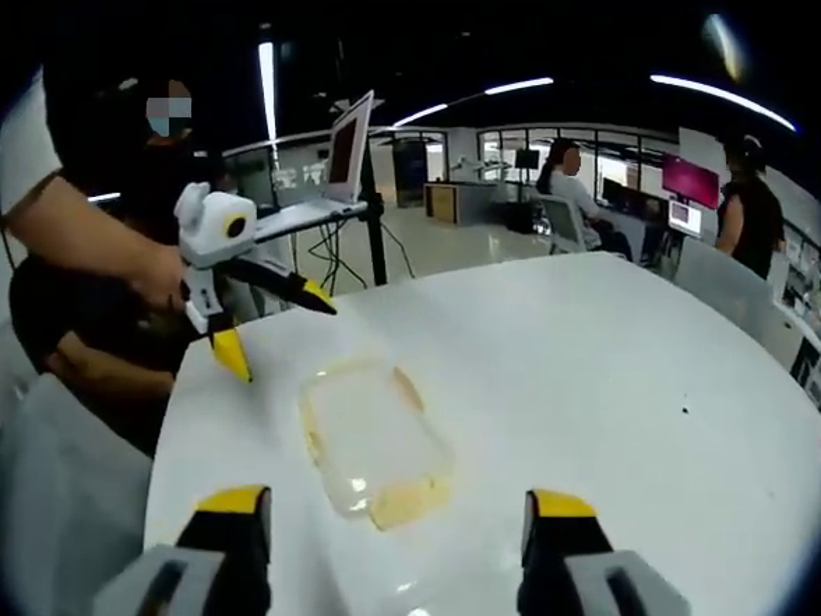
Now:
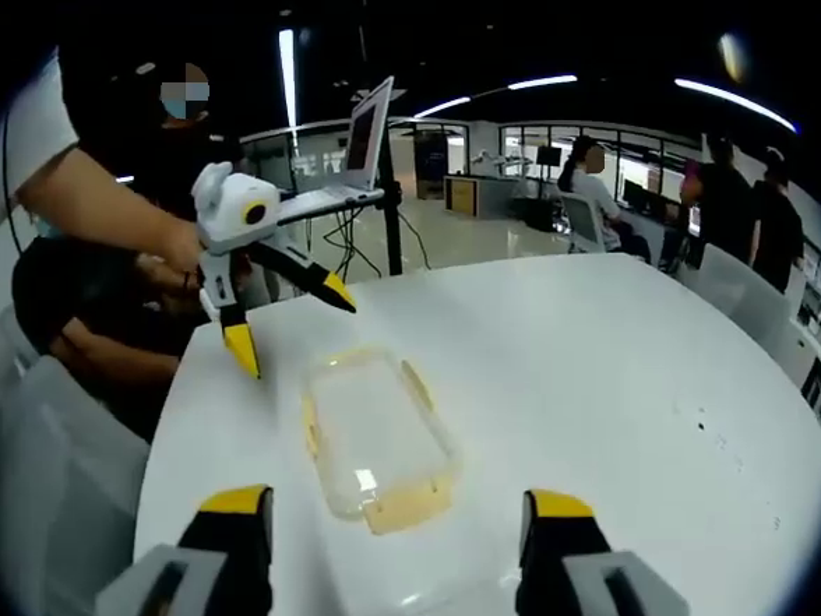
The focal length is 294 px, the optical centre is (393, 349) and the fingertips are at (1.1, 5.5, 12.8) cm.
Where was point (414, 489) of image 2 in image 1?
[414, 485]
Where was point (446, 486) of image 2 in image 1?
[443, 482]
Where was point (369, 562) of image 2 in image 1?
[372, 556]
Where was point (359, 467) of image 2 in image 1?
[358, 468]
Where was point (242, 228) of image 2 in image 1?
[224, 242]
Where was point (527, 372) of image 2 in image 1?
[514, 372]
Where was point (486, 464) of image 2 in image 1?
[481, 459]
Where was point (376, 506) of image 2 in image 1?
[378, 503]
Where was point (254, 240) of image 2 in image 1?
[236, 255]
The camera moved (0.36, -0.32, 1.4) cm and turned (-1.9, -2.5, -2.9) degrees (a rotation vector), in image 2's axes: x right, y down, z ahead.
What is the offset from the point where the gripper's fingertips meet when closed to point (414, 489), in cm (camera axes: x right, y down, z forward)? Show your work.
Same point in image 1: (414, 485)
Lens distortion: small
Corrected for the turn = (414, 485) rotated by (1.9, 2.5, 2.9) degrees = (420, 475)
Parallax in y = 475 - 489 = -14 px
Pixels from centre = 475 - 349 = 126 px
Depth = (focal length · move down - pixels from centre · move ahead) / parallax = (294 · (-0.32) - 126 · 1.4) / (-14) = (-94.08 - 176.4) / (-14) = -270.48 / (-14) = 19.3 cm
Right of the camera ≈ 1.5 cm
Down from the camera ≈ 10.0 cm
Offset = (right, down, depth) - fingertips = (1.5, 10.0, 19.3) - (1.1, 5.5, 12.8) = (0.4, 4.5, 6.5) cm
Is that point where the fingertips would close? no
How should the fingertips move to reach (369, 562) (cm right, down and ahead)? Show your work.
Same point in image 1: (372, 556)
Lens distortion: too large to triangulate
Depth ≈ 15.7 cm
Right of the camera ≈ -1.6 cm
Down from the camera ≈ 14.1 cm
Offset = (right, down, depth) - fingertips = (-1.6, 14.1, 15.7) - (1.1, 5.5, 12.8) = (-2.7, 8.6, 2.9) cm
Is that point where the fingertips would close? no
